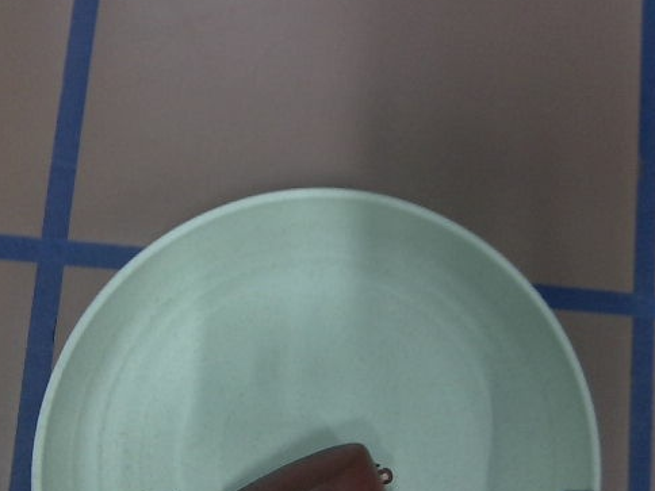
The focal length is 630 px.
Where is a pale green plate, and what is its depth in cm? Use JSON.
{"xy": [299, 322], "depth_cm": 24.3}
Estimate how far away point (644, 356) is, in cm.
25.8
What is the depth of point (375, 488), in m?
0.21
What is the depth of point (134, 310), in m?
0.23
